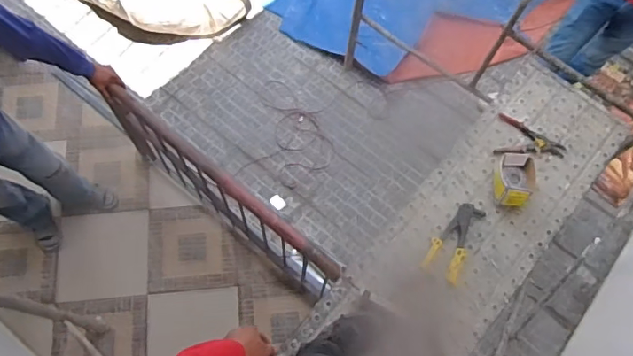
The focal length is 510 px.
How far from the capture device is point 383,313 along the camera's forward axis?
147.1 cm

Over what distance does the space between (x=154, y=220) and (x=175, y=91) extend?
2.513 ft

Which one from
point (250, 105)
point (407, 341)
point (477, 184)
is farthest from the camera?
point (250, 105)

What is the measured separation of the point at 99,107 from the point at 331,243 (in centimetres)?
140.2

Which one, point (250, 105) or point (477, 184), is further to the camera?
point (250, 105)

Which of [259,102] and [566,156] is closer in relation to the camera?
[566,156]

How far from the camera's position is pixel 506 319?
1.50 meters

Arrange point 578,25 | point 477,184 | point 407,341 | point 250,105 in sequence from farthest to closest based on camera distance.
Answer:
point 250,105
point 578,25
point 477,184
point 407,341

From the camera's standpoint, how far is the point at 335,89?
2.90 metres

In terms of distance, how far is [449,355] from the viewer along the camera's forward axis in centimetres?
143.9

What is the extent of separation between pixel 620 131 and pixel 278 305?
5.219 feet

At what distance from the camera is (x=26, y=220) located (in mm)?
2355

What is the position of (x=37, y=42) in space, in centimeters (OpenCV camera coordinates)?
(-87.3, -42.6, 160.4)

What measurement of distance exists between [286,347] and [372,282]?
0.32 metres

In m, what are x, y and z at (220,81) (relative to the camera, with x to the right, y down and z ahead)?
(-0.539, -0.544, 2.871)

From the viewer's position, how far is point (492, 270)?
1.54 meters

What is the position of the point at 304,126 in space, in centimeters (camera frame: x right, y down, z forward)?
(-6.5, -28.0, 276.8)

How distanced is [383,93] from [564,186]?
1382 mm

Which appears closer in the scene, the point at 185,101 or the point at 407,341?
the point at 407,341

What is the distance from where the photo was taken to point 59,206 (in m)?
2.45

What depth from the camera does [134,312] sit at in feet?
7.80

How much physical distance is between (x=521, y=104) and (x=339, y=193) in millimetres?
1071

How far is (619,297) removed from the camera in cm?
224.7
